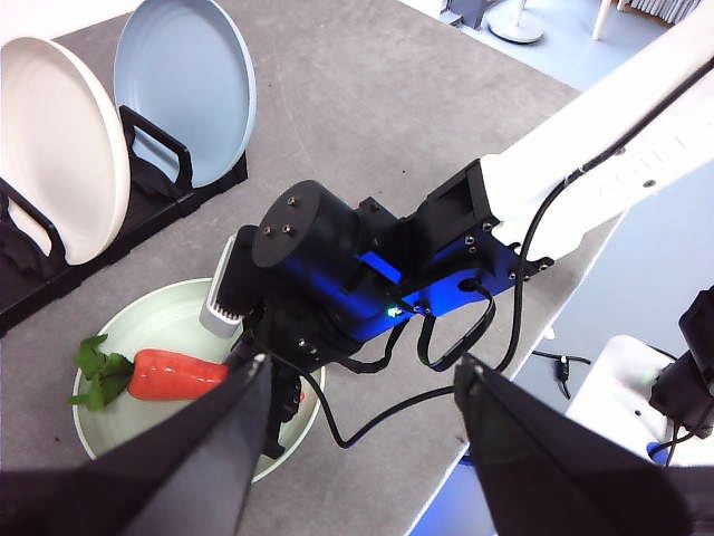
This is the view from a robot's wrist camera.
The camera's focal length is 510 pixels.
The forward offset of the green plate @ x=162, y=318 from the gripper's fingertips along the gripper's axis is 30.4 centimeters.
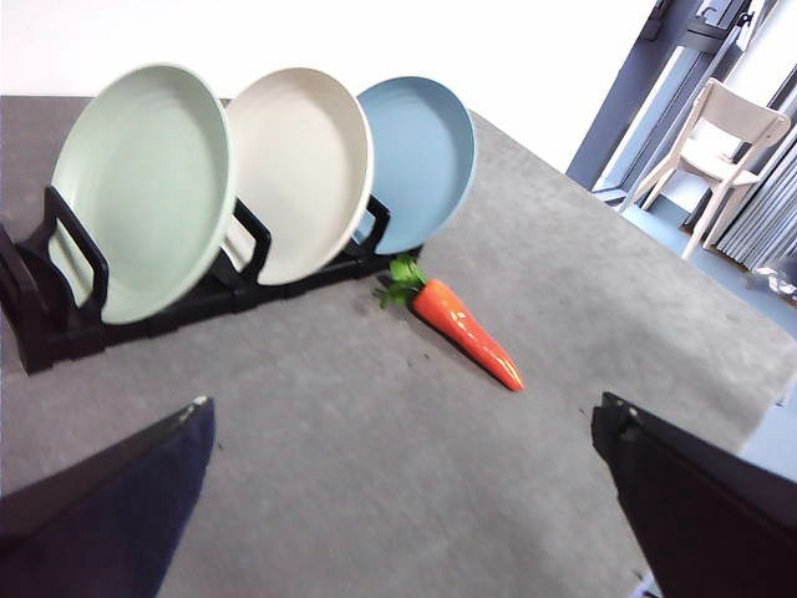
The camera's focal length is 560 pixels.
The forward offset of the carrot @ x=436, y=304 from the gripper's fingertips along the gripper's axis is 41.7 centimeters.
